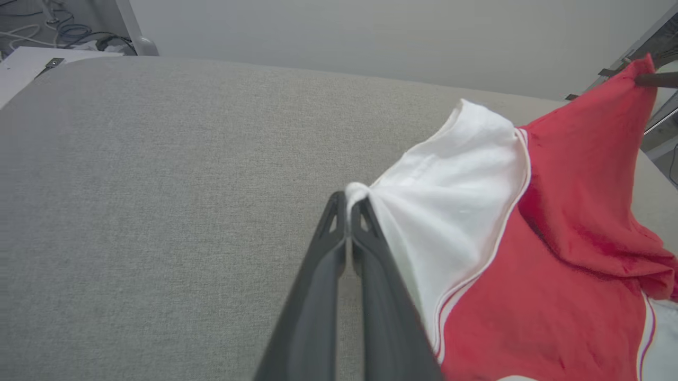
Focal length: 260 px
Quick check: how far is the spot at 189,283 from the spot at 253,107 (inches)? 8.5 in
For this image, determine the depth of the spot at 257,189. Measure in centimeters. 26.0 cm
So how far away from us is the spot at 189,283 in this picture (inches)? 8.1 in
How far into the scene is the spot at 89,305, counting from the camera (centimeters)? 18.4 cm
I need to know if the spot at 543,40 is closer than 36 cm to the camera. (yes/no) no
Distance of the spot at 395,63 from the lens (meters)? 0.644 m
